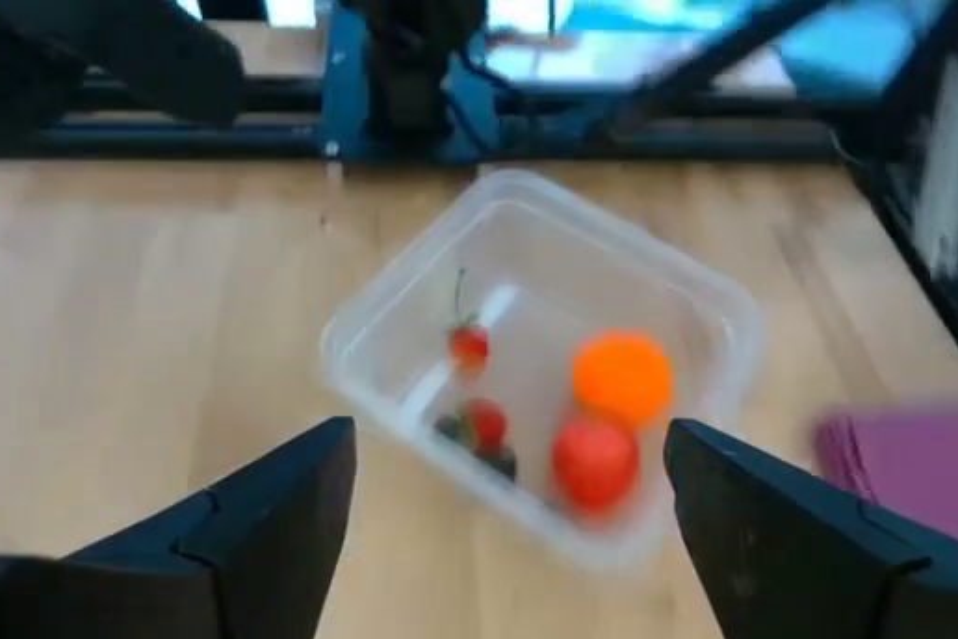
How far back from the lens is the tupperware at (678,279)? Roughly is fine. (Use "N/A" if it's out of view.)

308 mm

Locate an orange ball and estimate the distance from the camera (mm). (Use "N/A" if it's out of view.)

(622,374), 303 mm

